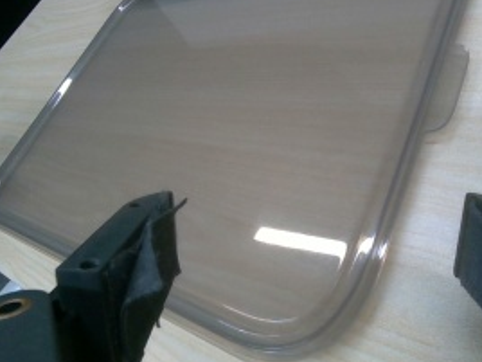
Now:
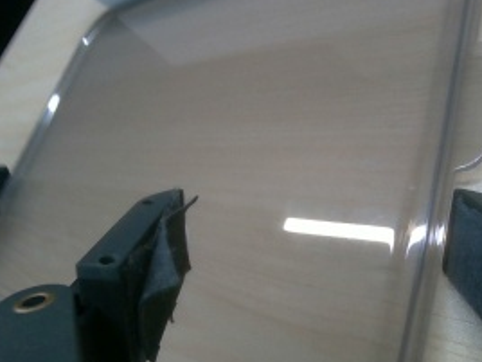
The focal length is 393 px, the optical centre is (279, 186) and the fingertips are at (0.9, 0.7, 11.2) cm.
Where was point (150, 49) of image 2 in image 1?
[173, 29]
